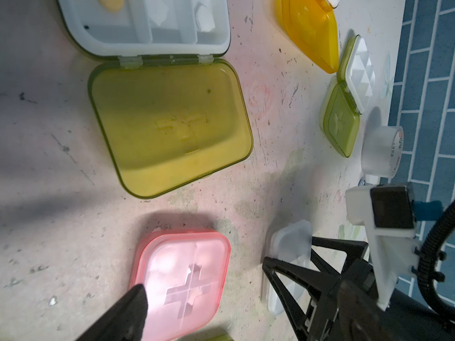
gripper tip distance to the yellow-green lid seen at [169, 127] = 0.100 m
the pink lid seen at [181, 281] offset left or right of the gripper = 0.043 m to the left
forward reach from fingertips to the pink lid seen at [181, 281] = 0.035 m
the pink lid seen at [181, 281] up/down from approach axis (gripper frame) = 0.045 m down
